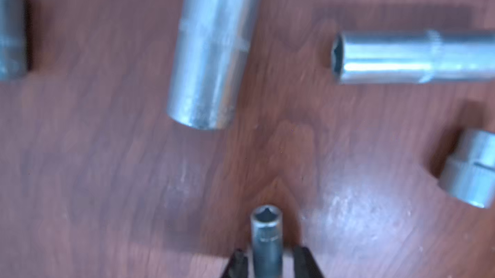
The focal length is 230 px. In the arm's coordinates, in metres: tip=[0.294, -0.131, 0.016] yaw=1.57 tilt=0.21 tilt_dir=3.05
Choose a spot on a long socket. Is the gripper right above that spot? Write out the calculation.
Long socket: pixel (267, 215)
Going straight down, the gripper lands at: (273, 254)
Offset right in the image: about -0.002 m
Offset up in the image: about 0.018 m
Image right, in the arm's axes = (cos(yaw), sin(yaw)) = (cos(1.57), sin(1.57)) = (0.001, 1.000)
Image up, in the arm's axes = (-sin(yaw), cos(yaw)) = (-1.000, 0.001)
Move = offset right * image right + offset up * image up = -0.002 * (0.001, 1.000) + 0.018 * (-1.000, 0.001) = (-0.018, -0.002) m
Target = tip + move = (0.294, -0.131) + (-0.018, -0.002) = (0.276, -0.133) m
Length of the move = sqrt((-0.018)^2 + (-0.002)^2) = 0.018 m
Lined up (within 0.02 m)? 0.018 < 0.02, so yes
